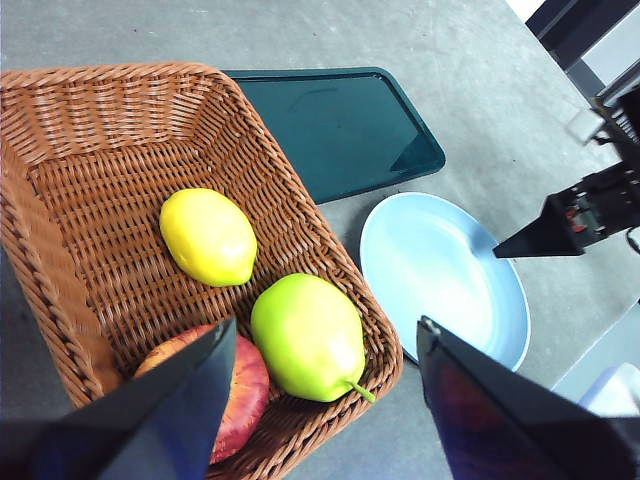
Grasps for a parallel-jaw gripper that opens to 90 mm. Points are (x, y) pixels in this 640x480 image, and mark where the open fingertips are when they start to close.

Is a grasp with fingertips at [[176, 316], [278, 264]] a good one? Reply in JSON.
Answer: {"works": false, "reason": "slips"}

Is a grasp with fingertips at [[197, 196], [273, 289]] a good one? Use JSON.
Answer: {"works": false, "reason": "slips"}

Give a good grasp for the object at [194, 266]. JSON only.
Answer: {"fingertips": [[146, 263], [252, 224]]}

